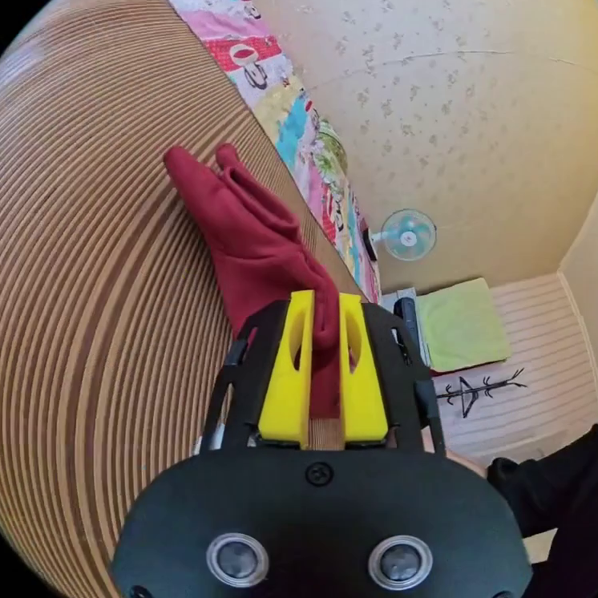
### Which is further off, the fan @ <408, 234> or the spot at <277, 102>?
fan @ <408, 234>

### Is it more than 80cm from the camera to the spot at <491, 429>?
yes

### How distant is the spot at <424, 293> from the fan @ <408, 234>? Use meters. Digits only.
1.447

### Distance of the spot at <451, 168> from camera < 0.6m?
no

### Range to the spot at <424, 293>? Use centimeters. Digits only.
245.9

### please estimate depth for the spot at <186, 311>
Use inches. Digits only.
8.9

